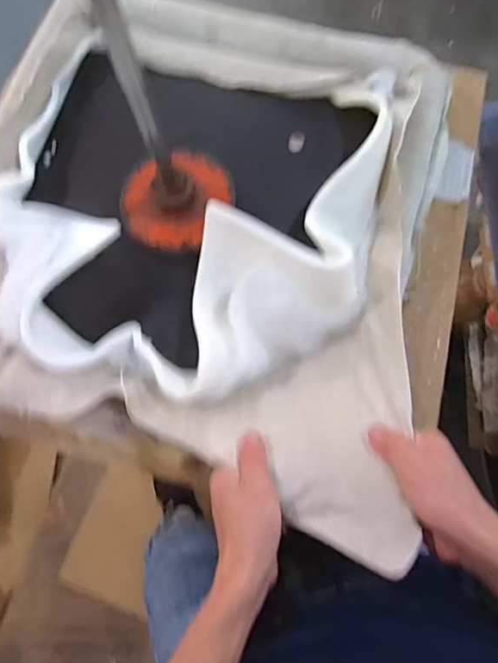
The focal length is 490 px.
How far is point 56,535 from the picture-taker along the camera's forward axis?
135.0 cm

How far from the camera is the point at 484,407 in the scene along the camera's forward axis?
1571 mm

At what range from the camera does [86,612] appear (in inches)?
53.04

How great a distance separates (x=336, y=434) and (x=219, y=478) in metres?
0.115

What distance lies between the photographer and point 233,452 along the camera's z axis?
0.476 m

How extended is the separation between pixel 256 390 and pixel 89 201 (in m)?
0.324

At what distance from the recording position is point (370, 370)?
504 mm

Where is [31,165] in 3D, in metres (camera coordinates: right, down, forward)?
(-0.274, -0.212, 0.604)

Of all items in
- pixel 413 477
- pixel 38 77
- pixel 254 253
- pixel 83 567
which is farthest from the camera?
pixel 83 567

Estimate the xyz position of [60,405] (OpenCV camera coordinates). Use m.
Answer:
(-0.195, 0.072, 0.533)

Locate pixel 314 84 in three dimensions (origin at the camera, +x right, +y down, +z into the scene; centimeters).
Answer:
(9.1, -34.7, 63.8)

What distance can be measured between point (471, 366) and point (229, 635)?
4.632 feet

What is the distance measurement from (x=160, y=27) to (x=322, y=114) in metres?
0.267

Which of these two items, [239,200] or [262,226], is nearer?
[262,226]

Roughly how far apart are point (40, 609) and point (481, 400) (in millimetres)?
1350

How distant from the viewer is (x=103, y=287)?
0.609m

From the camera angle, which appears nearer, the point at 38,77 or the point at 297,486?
the point at 297,486

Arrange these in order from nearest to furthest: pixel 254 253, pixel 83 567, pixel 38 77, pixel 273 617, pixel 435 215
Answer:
pixel 273 617, pixel 254 253, pixel 38 77, pixel 435 215, pixel 83 567

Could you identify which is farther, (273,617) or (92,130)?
(92,130)

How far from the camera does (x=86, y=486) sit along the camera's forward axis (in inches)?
54.49

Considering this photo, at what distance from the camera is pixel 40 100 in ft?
2.020

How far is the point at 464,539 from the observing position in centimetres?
37.8

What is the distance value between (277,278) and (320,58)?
0.365m
